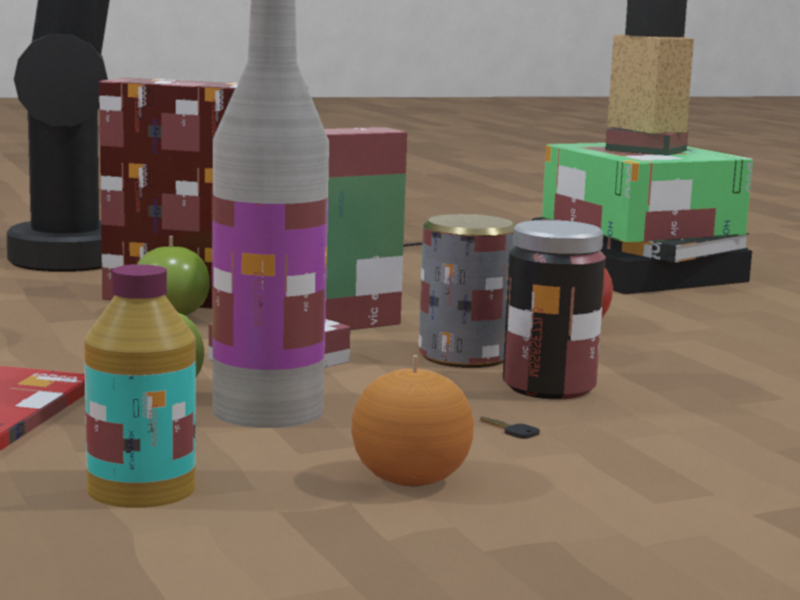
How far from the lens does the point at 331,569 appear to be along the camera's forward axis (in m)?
0.690

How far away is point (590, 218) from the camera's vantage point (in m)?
1.386

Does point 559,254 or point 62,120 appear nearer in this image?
point 559,254

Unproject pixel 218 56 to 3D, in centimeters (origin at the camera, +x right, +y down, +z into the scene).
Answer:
(-45.0, -60.4, 338.8)

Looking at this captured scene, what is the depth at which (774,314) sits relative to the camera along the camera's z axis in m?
1.278

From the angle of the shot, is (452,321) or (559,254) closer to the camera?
(559,254)

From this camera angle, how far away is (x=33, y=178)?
1.364 metres

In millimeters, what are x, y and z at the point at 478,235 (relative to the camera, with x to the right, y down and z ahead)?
(59, -49, 1035)

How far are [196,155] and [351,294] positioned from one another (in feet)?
0.614

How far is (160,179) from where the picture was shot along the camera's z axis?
1208 millimetres

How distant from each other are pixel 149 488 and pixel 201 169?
0.491 m

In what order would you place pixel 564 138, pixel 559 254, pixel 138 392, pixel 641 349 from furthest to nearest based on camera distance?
pixel 564 138, pixel 641 349, pixel 559 254, pixel 138 392

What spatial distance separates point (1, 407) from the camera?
894 mm

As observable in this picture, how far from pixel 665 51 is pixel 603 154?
0.118 m

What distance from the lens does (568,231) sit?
0.974 m

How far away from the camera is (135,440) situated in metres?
0.751

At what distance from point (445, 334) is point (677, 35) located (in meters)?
0.492
